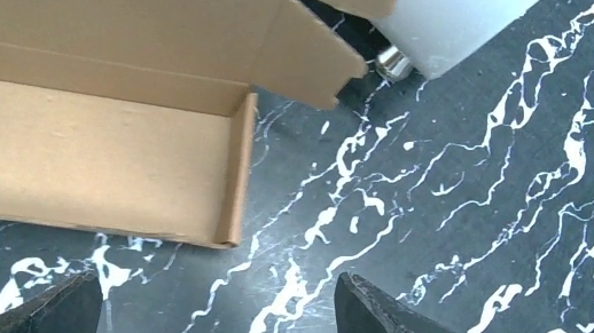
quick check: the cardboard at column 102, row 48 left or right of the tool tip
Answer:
left
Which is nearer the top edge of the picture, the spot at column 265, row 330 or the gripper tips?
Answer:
the gripper tips
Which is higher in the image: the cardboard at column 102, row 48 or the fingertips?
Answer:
the cardboard at column 102, row 48
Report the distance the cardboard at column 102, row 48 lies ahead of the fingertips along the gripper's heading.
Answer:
15.3cm
